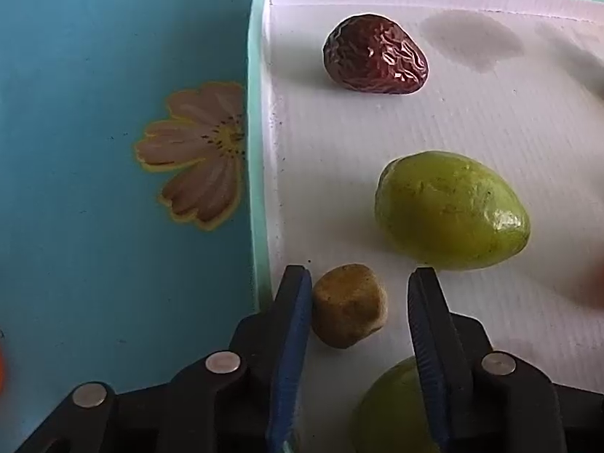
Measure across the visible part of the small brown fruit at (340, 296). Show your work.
Physical size ≈ 2.3 cm
Endpoints: (326, 272), (365, 338)
Apparent size = √((365 − 326)² + (338 − 272)²) = 77 px
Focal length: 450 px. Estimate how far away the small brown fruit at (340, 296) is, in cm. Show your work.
Distance from the camera = focal length × physical size / apparent size = 450 × 2.3 / 77 = 13.4 cm
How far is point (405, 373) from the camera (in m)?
0.106
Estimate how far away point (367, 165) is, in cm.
17.7
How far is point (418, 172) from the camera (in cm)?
13.6
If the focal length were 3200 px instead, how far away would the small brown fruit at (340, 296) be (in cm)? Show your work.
Distance from the camera = focal length × physical size / apparent size = 3200 × 2.3 / 77 = 95.6 cm
